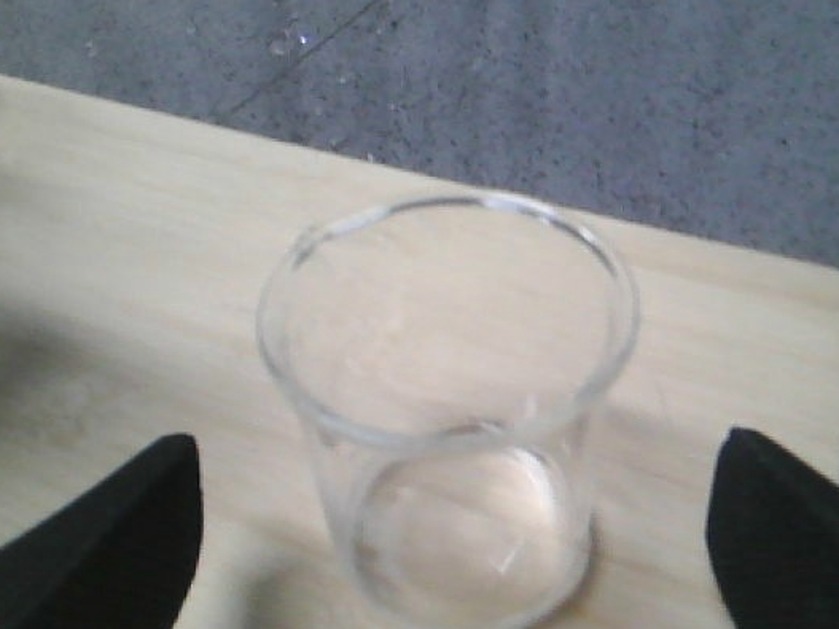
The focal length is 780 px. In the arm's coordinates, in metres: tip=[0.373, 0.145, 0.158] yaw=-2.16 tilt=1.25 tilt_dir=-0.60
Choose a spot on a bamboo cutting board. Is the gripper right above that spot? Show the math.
Bamboo cutting board: pixel (121, 234)
Going straight down, the gripper lands at: (474, 584)
Error right in the image: about -0.090 m
Error up in the image: about 0.101 m
Image right, in the arm's axes = (cos(yaw), sin(yaw)) = (cos(-2.16), sin(-2.16)) = (-0.556, -0.831)
Image up, in the arm's axes = (-sin(yaw), cos(yaw)) = (0.831, -0.556)
Move = error right * image right + error up * image up = -0.090 * (-0.556, -0.831) + 0.101 * (0.831, -0.556) = (0.134, 0.019) m
Goal = tip + move = (0.373, 0.145) + (0.134, 0.019) = (0.507, 0.164) m
Length of the move = sqrt(0.134^2 + 0.019^2) = 0.135 m
Lined up (within 0.02 m)? 0.135 >= 0.02, so no
